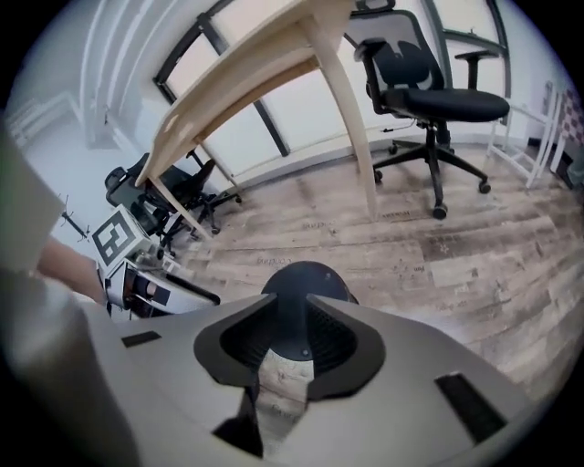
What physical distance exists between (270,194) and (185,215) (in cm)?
69.3

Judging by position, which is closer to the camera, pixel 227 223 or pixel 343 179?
pixel 343 179

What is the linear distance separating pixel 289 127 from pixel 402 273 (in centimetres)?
145.0

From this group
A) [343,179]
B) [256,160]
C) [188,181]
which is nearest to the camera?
[343,179]

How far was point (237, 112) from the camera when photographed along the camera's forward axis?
776 millimetres

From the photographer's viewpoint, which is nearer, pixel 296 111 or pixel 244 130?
pixel 296 111

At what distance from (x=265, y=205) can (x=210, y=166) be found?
0.64 meters

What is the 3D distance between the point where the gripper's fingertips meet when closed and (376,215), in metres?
0.58

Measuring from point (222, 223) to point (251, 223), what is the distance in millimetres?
427

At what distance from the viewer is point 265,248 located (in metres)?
0.75

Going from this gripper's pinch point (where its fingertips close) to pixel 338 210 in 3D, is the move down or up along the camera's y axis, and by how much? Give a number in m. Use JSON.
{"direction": "up", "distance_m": 0.157}

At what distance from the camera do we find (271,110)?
3.481 ft

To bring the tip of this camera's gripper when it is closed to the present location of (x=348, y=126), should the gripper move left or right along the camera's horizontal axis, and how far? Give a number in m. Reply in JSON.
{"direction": "right", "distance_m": 0.170}

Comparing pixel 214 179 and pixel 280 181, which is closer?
pixel 280 181

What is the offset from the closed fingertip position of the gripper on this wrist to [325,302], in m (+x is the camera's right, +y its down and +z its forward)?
(0.031, 0.000, -0.013)

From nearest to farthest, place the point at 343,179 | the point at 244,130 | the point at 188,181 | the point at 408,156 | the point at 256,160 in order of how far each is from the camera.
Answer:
the point at 408,156 → the point at 343,179 → the point at 188,181 → the point at 244,130 → the point at 256,160

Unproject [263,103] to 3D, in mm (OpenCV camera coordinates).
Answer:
(-269, -1168, 991)

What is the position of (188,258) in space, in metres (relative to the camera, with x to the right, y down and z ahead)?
(-0.978, 0.267, 1.107)

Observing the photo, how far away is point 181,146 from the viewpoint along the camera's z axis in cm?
78.2

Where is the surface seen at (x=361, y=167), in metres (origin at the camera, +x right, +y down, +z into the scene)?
(0.234, -0.213, 0.415)

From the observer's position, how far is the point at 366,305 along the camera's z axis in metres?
0.39

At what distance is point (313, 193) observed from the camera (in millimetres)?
867

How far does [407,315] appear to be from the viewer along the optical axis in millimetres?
310

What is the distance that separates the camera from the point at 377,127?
95.4 centimetres

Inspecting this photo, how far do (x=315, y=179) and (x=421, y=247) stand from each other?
77.9 centimetres

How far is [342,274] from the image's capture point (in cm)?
49.0

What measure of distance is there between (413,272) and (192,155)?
5.890 feet
